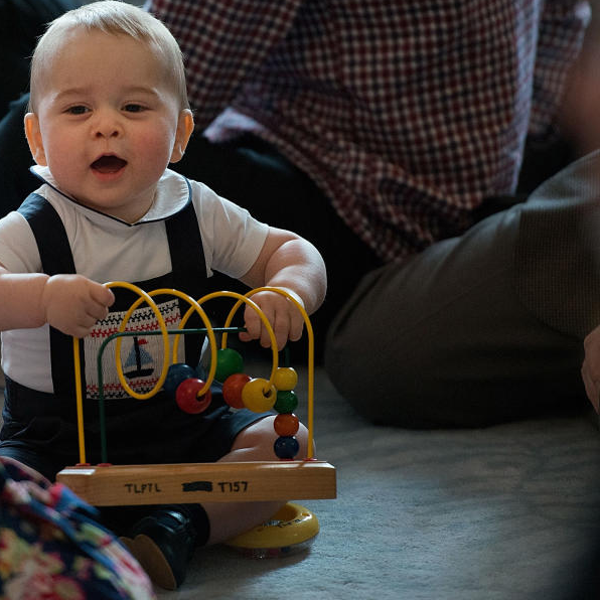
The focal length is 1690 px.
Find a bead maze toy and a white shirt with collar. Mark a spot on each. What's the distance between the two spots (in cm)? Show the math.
Bead maze toy: at (197, 402), depth ~ 143.2 cm
White shirt with collar: at (117, 253), depth ~ 150.8 cm
Gap across the image ~ 14.4 cm
Depth gap = 150.8 - 143.2 = 7.6 cm
Total distance = sqrt(gap across the image**2 + depth gap**2) = sqrt(14.4**2 + 7.6**2) = 16.3 cm
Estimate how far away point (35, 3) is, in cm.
213.1
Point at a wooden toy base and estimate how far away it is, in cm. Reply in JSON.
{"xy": [201, 482], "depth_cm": 138.7}
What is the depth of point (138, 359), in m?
1.508
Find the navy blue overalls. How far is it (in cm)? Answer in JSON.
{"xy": [126, 415], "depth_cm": 151.7}
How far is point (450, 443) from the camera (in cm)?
174.0
